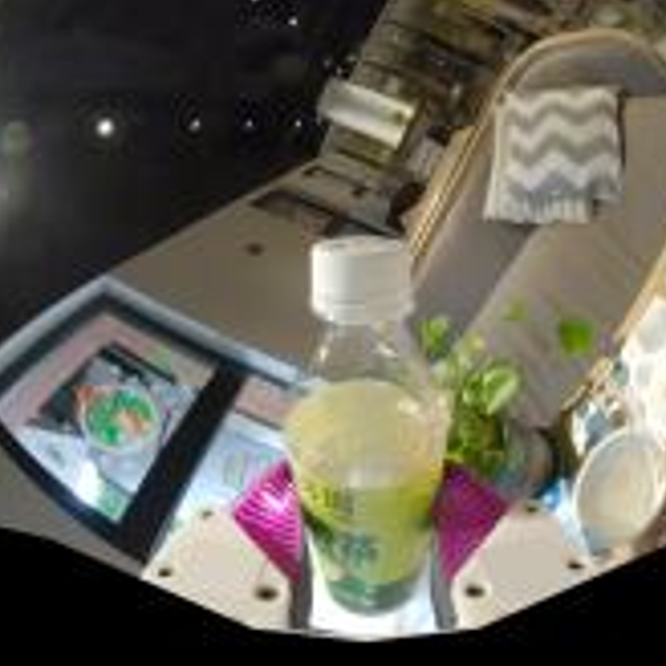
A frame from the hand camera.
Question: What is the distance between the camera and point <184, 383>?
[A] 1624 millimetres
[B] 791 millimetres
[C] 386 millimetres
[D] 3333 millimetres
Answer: [A]

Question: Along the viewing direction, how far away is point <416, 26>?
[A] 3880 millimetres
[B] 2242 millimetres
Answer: [A]

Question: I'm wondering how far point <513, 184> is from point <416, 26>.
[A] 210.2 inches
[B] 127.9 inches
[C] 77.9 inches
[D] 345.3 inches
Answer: [A]

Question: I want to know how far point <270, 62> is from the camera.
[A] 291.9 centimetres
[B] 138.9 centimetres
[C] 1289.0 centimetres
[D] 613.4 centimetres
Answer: [A]

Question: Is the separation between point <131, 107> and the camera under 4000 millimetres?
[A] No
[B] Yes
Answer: [B]

